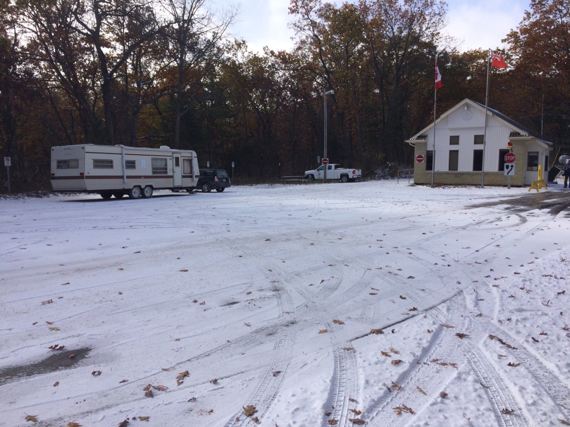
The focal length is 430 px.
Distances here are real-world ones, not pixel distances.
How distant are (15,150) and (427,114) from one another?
149ft

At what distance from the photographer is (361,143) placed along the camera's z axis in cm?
5256

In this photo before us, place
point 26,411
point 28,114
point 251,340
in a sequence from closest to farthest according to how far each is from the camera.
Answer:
point 26,411
point 251,340
point 28,114

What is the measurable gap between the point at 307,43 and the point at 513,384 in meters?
50.4

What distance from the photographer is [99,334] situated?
4.83 metres

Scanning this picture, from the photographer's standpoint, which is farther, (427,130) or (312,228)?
(427,130)

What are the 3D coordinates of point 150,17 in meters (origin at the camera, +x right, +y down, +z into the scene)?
(-8.87, -12.89, 28.36)

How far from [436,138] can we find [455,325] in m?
33.0

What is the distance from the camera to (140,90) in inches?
1502

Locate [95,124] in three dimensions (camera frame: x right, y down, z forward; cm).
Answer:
(-1439, -674, 3275)

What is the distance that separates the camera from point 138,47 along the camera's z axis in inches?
1358

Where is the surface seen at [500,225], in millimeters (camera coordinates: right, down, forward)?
(6351, 362, 12727)

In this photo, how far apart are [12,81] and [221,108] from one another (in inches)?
1064

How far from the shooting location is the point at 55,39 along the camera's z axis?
96.3 ft

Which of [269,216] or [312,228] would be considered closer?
[312,228]

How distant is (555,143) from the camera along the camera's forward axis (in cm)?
5641

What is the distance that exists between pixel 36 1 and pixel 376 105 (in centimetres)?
3775

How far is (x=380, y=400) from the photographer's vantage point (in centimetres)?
347

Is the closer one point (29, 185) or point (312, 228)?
point (312, 228)

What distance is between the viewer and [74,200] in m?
23.1

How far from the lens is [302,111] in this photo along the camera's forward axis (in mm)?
57562

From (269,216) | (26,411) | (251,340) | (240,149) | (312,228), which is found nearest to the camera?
(26,411)

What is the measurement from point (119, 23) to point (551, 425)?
32.0 meters
